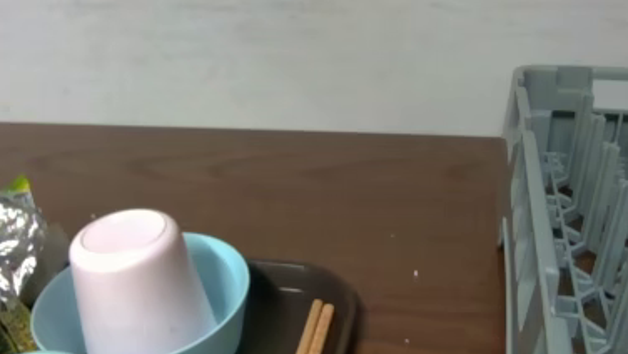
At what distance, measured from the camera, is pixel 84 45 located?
0.655m

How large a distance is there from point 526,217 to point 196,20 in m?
0.444

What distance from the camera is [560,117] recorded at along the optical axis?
49.7 centimetres

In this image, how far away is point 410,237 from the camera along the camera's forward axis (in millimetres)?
434

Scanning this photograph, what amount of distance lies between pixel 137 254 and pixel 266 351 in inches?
4.06

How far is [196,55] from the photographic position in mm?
629

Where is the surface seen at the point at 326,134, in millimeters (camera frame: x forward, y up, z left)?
(630, 48, -16)

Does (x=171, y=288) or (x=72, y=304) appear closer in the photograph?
(x=171, y=288)

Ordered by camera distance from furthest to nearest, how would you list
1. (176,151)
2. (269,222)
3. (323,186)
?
(176,151)
(323,186)
(269,222)

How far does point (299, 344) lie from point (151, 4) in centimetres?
43.8

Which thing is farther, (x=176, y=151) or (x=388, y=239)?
(x=176, y=151)

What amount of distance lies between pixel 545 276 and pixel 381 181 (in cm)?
30.7

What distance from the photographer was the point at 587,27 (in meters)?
0.519

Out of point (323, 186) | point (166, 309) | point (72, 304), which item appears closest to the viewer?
point (166, 309)

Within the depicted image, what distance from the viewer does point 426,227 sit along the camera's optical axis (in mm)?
445

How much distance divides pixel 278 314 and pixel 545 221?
0.183m

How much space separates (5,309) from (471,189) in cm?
37.8

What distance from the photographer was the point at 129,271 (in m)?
0.275

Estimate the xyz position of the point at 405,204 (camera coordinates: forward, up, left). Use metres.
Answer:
(0.481, -0.025, -0.082)

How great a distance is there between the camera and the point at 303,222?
466 millimetres

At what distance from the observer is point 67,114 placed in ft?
2.310

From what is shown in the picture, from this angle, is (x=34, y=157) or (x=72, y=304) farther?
(x=34, y=157)

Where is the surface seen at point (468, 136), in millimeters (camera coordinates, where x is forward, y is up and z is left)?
(599, 45, -173)
